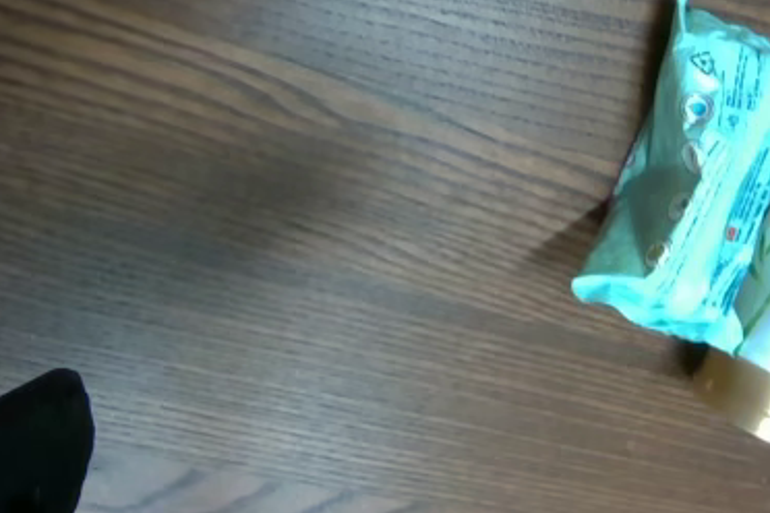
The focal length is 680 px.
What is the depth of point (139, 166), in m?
0.23
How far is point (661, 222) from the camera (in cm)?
24.4
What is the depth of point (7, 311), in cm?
23.1
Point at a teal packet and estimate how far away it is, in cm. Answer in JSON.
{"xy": [739, 100], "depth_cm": 24.6}
